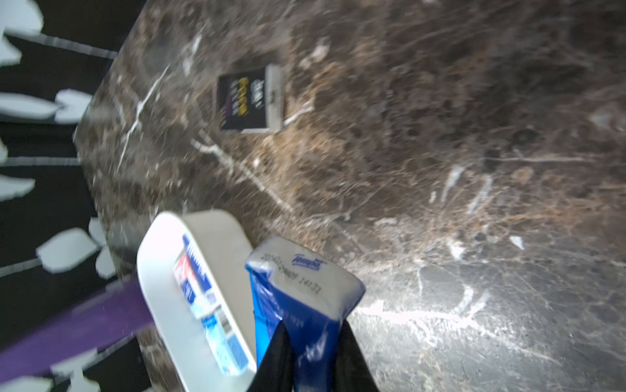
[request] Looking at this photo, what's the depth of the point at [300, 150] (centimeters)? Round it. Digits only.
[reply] 20
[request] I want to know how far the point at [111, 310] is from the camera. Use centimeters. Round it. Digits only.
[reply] 39
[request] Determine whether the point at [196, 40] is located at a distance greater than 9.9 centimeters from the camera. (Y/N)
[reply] Y
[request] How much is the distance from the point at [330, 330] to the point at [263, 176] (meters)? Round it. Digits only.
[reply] 0.18
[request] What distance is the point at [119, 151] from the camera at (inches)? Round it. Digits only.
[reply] 16
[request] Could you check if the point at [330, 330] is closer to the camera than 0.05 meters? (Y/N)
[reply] N
